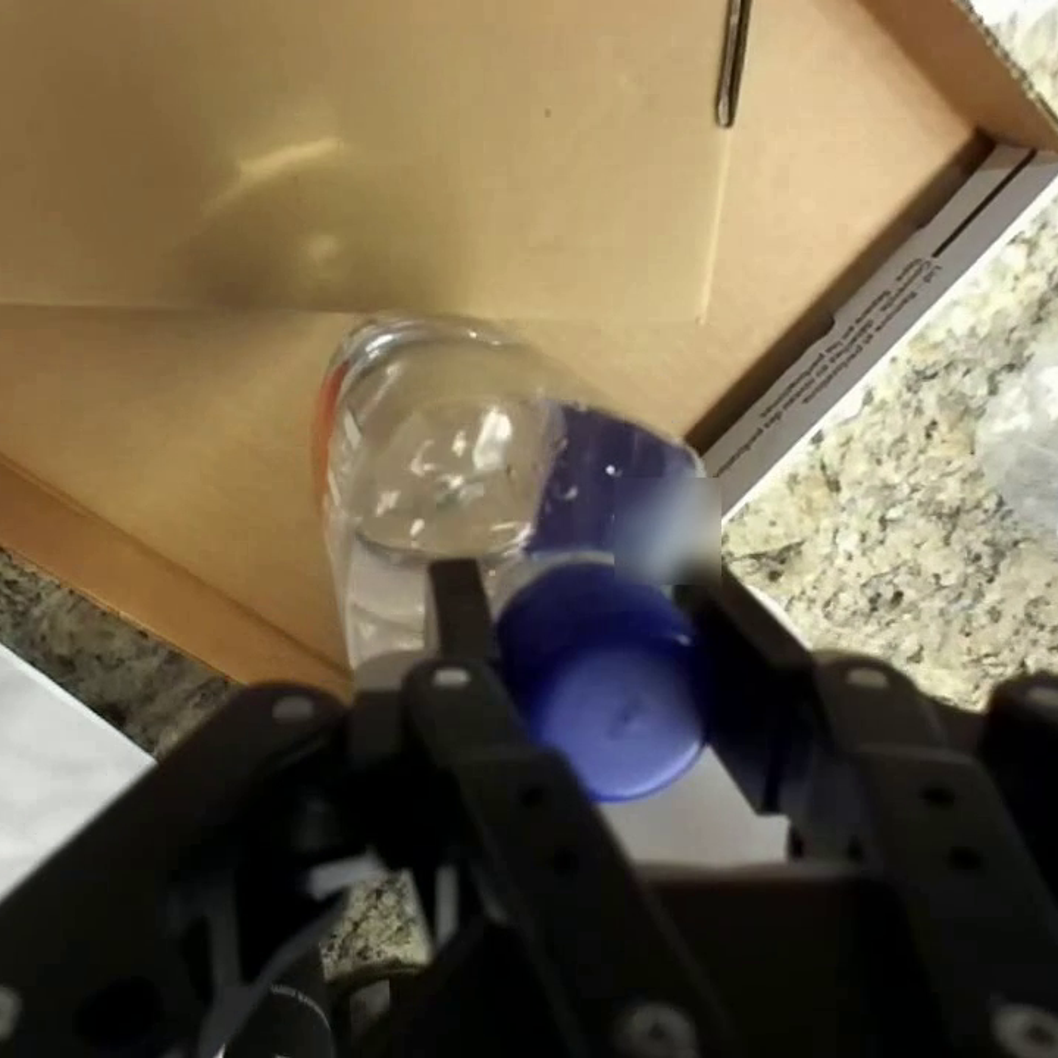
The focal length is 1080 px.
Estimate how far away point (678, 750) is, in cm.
15.2
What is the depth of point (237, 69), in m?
0.31
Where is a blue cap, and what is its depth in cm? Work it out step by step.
Position in the image: (595, 634)
Edge pixels: (555, 568), (664, 785)
Size in pixels = √((664 − 555)² + (785 − 568)²) = 243 px
Real size ≈ 3.5 cm
Depth = focal length × real size / size in pixels = 1080 × 3.5 / 243 = 15.6 cm
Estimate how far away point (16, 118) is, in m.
0.32
